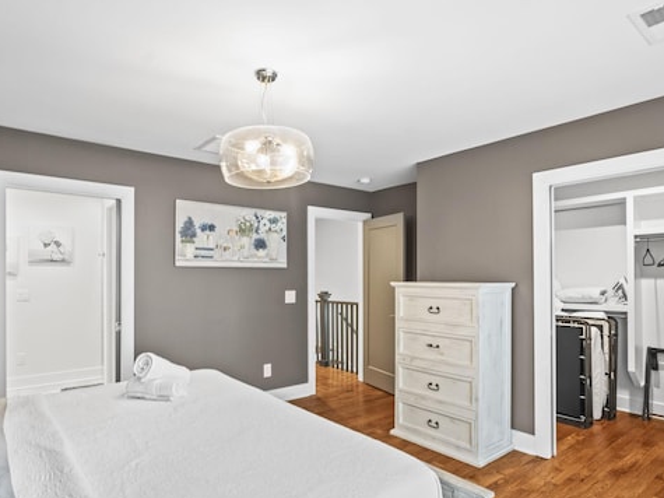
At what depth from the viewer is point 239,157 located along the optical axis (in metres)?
2.13

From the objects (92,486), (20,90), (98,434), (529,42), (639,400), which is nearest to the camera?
(92,486)

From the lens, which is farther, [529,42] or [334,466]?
[529,42]

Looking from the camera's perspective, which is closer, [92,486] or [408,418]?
[92,486]

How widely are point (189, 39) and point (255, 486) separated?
1925 millimetres

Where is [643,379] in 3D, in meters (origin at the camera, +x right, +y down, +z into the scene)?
(2.91, 1.23, 4.05)

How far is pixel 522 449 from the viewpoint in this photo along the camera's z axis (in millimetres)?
3278

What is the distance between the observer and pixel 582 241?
4582mm

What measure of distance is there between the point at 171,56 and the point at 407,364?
9.06 ft

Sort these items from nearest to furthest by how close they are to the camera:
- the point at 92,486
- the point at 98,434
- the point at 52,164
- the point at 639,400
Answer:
the point at 92,486
the point at 98,434
the point at 52,164
the point at 639,400

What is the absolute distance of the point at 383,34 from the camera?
2018 millimetres

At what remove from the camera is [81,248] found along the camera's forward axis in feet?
16.5

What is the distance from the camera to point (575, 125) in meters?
3.11

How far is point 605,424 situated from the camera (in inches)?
152

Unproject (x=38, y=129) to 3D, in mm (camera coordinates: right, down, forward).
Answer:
(-2172, -879, 3140)

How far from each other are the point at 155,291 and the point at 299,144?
7.46 feet

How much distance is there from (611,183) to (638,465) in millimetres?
2528

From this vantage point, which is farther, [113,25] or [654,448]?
[654,448]

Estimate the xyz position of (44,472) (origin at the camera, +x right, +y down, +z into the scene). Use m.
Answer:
(-0.93, 0.72, 1.32)

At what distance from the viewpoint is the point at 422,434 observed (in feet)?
11.2

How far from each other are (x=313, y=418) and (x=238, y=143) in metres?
1.36

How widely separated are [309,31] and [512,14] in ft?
2.86

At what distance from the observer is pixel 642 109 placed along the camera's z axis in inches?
111
